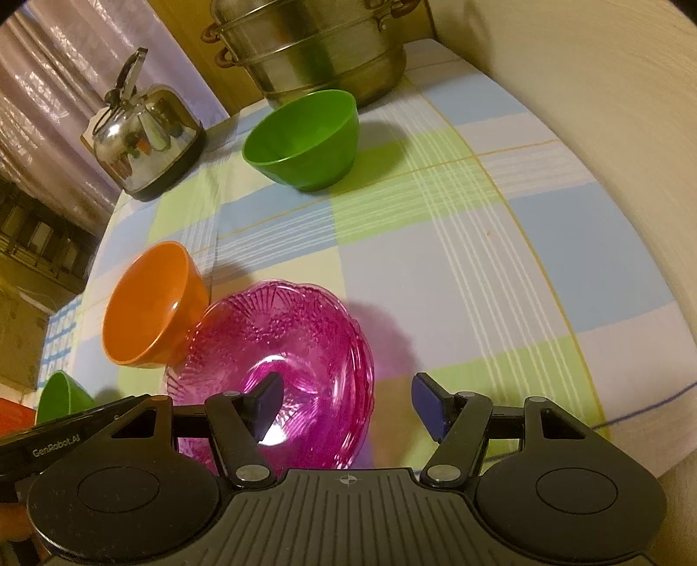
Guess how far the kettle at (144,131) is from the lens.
43.5cm

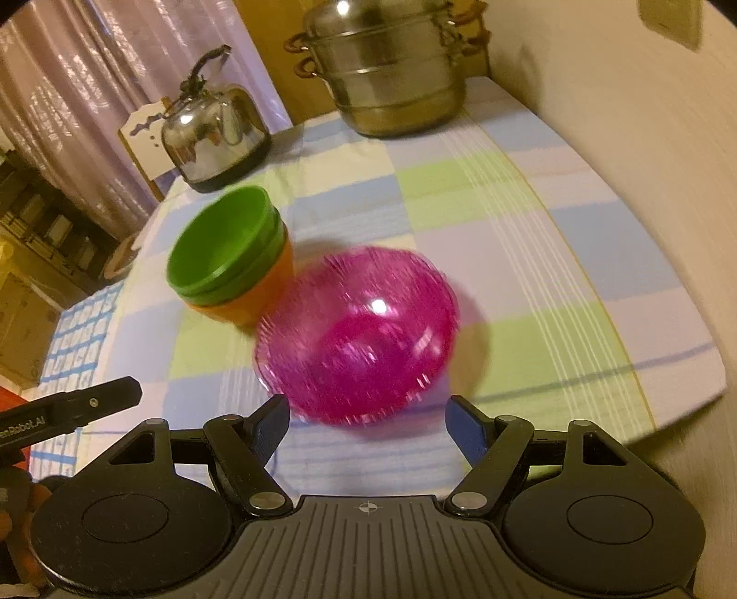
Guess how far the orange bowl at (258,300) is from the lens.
34.5cm

